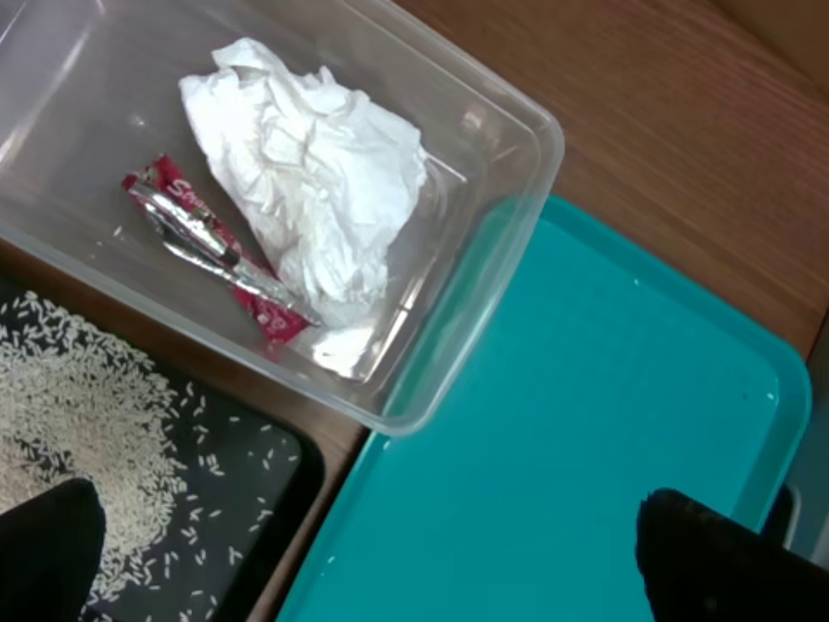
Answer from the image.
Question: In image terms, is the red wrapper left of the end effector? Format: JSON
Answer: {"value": true}

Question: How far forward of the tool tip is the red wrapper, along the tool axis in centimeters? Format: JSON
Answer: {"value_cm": 23.4}

